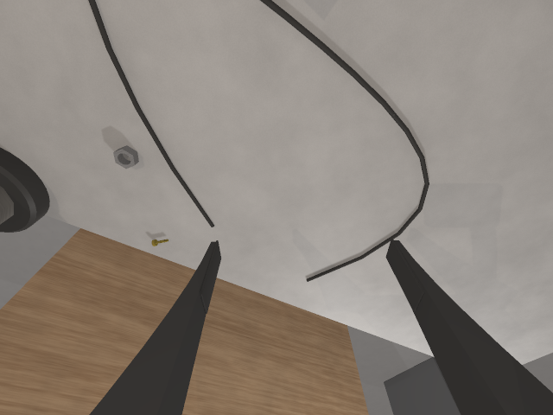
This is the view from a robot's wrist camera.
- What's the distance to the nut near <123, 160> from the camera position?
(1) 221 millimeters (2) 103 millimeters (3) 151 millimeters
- (1)
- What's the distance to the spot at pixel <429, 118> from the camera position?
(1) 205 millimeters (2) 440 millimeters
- (1)
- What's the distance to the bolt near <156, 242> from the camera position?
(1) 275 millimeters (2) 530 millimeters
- (1)
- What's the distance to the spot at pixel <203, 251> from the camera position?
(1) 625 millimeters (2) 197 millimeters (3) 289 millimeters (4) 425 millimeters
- (3)
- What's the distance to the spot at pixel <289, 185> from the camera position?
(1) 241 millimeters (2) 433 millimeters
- (1)
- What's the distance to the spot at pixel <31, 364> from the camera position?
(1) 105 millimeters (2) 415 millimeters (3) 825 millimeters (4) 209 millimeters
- (2)
